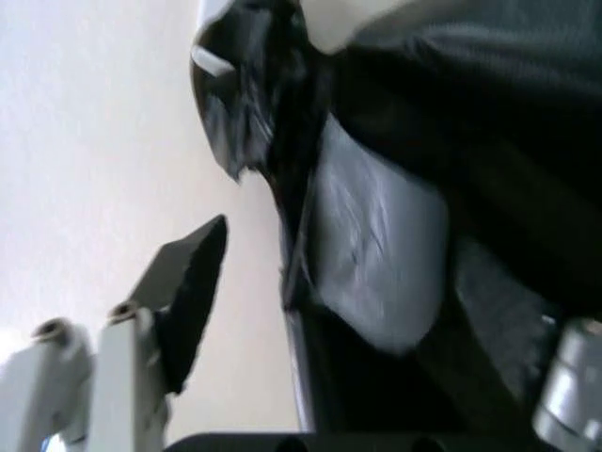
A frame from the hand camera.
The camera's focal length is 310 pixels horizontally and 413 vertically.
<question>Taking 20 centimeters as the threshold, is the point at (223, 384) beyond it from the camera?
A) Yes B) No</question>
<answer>A</answer>
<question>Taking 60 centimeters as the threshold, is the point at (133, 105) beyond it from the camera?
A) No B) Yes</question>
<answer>A</answer>
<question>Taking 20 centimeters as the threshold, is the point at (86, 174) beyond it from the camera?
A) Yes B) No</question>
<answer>A</answer>
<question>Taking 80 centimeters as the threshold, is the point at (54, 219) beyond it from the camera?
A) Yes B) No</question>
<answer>B</answer>
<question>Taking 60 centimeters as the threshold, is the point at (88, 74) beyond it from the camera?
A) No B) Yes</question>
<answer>A</answer>
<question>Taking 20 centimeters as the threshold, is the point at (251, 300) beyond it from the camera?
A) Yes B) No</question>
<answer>A</answer>
